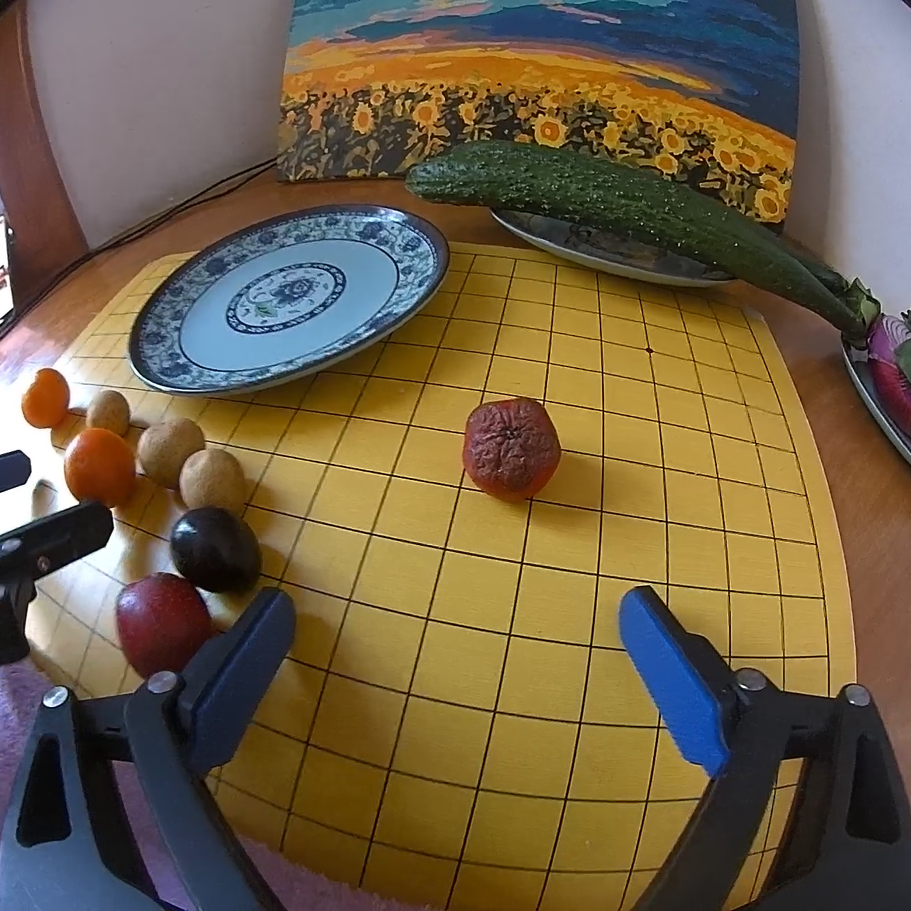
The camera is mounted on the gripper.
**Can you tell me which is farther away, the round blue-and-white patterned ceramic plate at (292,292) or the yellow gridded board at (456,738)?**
the round blue-and-white patterned ceramic plate

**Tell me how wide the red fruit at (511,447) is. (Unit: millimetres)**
28 mm or so.

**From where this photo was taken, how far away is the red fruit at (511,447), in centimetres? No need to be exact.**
12 cm from the camera.

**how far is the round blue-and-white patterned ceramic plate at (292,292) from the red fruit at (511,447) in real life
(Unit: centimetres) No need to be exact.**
16 cm or so.

